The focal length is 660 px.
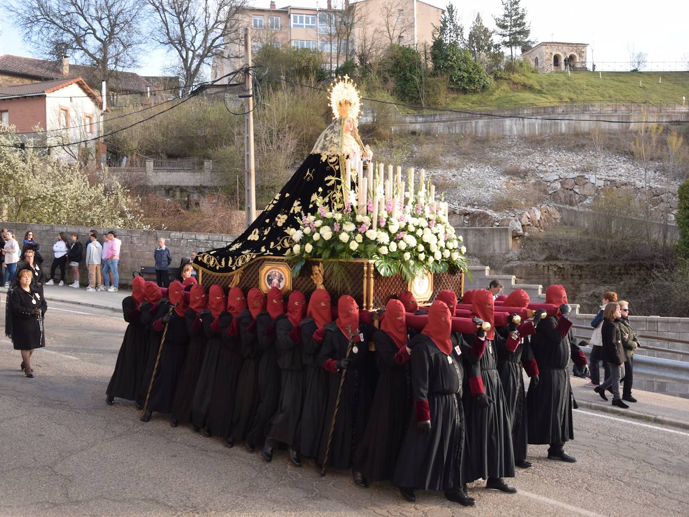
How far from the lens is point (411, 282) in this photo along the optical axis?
23.4 ft

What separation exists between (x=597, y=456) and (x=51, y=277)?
57.5 feet

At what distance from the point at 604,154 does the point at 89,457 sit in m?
36.6

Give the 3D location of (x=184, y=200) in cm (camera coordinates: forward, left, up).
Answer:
(3004, 732, 267)

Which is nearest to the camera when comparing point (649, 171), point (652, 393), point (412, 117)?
point (652, 393)

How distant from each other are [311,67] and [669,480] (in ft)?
122

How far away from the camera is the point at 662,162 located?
35.5 meters

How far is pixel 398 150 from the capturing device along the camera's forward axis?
3566 cm

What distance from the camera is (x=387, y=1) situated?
50674mm

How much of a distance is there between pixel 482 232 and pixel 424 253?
53.0ft

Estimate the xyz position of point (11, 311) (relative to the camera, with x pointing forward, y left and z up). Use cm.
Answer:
(947, 484, -77)

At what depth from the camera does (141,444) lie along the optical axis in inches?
276

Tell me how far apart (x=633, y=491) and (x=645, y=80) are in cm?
5483

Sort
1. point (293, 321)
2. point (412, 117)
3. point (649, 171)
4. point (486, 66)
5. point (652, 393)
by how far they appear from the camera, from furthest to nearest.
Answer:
point (486, 66) → point (412, 117) → point (649, 171) → point (652, 393) → point (293, 321)

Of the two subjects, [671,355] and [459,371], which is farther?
[671,355]

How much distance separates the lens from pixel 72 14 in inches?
1697

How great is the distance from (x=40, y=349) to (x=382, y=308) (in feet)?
24.8

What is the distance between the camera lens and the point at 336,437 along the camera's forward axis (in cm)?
636

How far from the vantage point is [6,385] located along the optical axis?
9.05 meters

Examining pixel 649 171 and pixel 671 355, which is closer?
pixel 671 355

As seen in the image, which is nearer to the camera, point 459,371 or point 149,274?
point 459,371

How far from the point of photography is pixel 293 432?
21.6 ft

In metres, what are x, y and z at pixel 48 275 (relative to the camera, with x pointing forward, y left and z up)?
(20.48, 9.29, -0.52)
